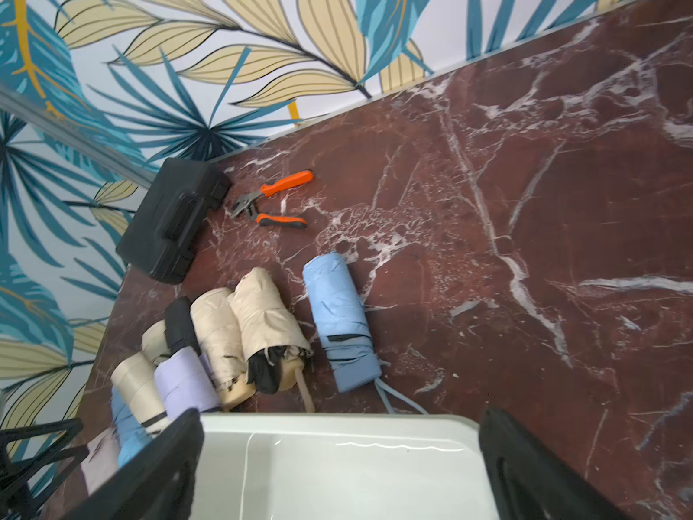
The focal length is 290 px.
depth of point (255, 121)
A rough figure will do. 24 in
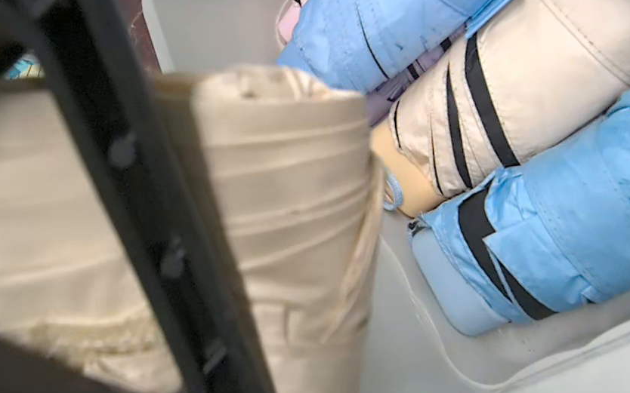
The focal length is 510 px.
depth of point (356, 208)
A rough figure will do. 3 in
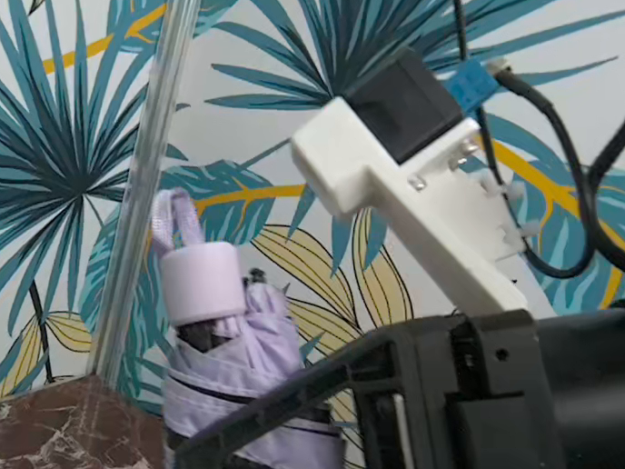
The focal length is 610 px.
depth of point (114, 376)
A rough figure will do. 37 in
